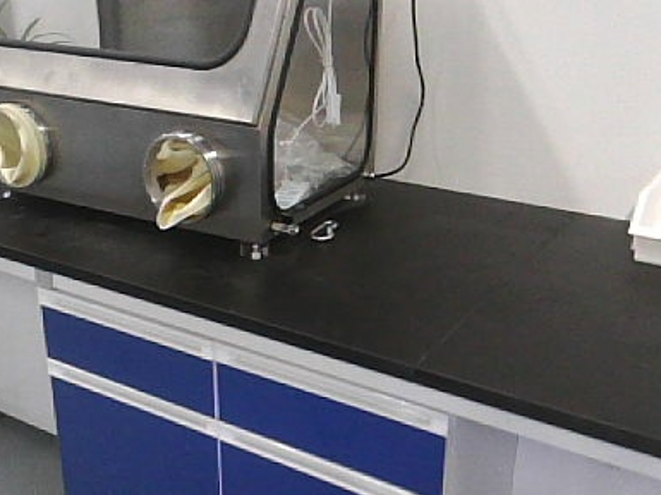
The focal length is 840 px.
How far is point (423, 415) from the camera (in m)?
1.200
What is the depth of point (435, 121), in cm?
178.9
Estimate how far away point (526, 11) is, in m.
1.622
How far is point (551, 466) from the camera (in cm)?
151.2
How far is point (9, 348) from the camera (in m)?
2.316
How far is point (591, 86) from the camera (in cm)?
161.1
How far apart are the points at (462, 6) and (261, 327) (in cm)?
84.0
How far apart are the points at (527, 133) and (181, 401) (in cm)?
87.1
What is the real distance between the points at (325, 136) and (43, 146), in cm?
65.1
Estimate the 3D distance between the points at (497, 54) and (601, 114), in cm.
23.8
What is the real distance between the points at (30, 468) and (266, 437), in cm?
103.9
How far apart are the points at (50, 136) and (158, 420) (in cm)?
57.2
